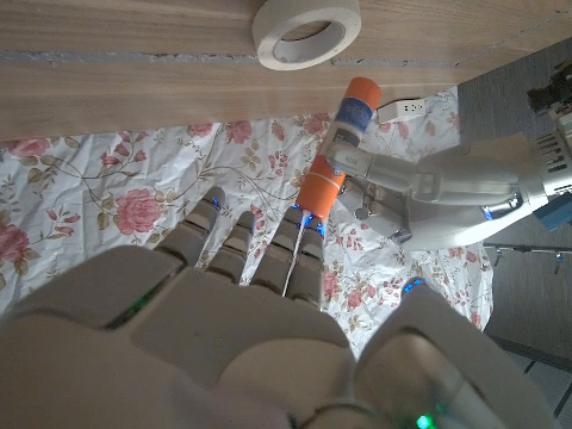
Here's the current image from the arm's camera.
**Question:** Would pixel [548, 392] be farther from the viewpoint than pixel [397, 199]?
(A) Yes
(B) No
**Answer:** A

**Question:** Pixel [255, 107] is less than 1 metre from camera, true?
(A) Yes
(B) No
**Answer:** A

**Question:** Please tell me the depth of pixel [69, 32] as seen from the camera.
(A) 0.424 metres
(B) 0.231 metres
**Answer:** B

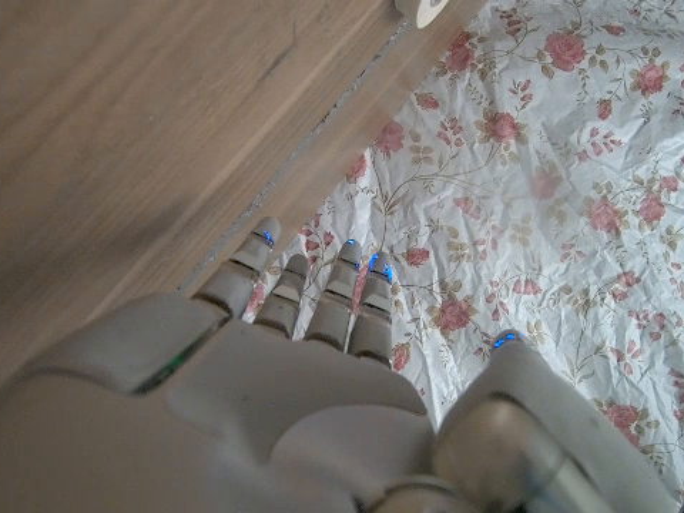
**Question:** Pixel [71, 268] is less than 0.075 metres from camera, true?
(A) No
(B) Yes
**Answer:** A

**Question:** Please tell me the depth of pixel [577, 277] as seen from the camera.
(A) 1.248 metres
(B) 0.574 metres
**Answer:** B

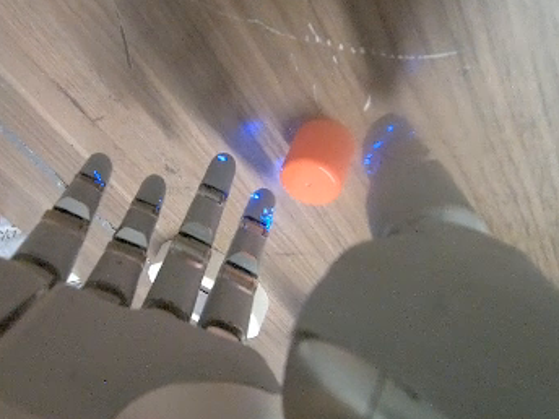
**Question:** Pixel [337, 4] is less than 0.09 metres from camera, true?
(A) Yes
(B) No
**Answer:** B

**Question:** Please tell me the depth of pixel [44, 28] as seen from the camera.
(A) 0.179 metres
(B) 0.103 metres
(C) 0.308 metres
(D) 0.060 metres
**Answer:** A

